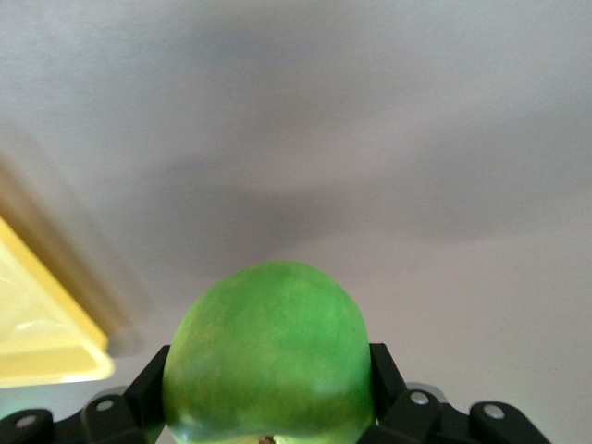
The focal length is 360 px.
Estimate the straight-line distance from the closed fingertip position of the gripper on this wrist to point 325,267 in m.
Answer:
0.136

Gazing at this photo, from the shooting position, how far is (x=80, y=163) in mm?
264

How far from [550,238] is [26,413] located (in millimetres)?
299

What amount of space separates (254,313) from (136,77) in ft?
0.587

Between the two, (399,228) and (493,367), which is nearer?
(399,228)

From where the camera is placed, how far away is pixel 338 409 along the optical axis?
114 mm

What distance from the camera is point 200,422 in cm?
11.2

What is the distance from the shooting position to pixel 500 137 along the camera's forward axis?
0.215 m

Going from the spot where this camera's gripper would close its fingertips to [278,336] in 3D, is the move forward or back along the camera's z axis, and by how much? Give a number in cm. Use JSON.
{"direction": "back", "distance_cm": 4.6}

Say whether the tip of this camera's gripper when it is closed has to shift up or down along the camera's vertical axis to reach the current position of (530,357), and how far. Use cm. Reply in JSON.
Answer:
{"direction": "down", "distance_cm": 6.4}

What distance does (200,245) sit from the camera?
0.297m

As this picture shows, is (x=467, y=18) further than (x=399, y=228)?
No

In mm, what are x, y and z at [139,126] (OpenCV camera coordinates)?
(-108, -66, 241)

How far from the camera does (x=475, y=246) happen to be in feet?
0.862

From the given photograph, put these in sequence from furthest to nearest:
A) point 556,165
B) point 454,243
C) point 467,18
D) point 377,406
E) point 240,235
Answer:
point 240,235 → point 454,243 → point 556,165 → point 467,18 → point 377,406

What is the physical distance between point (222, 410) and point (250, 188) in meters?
0.171

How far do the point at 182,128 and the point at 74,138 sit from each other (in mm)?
84

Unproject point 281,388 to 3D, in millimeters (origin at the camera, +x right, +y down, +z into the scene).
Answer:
(-5, 51, 110)

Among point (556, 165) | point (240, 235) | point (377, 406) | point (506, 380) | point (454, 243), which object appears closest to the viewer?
point (377, 406)

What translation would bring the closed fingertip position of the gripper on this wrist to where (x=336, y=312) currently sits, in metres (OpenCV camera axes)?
(0.025, -0.027, -0.030)

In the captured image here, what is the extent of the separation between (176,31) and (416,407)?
219 mm

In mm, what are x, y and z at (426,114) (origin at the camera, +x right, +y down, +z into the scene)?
(77, -65, 213)

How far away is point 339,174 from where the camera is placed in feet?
0.798

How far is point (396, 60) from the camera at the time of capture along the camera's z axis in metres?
0.198

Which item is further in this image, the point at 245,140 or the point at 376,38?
the point at 245,140

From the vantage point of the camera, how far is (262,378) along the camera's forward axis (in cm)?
11.1

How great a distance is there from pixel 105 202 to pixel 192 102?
0.389ft
